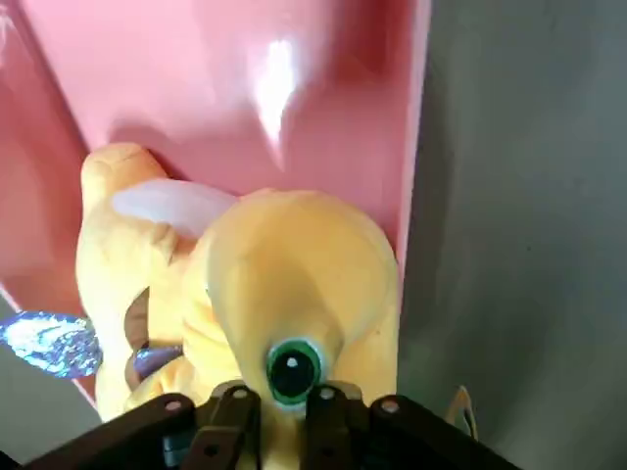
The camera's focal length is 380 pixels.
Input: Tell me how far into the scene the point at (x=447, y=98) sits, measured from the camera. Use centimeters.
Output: approx. 22.3 cm
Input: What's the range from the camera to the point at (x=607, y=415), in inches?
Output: approx. 15.1 in
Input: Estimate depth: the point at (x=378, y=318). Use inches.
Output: approx. 5.7 in
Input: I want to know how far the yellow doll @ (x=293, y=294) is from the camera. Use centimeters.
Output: approx. 11.9 cm
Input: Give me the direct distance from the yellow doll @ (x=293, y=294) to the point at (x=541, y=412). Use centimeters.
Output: approx. 40.5 cm
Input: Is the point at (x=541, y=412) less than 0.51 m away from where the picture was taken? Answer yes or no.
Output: yes
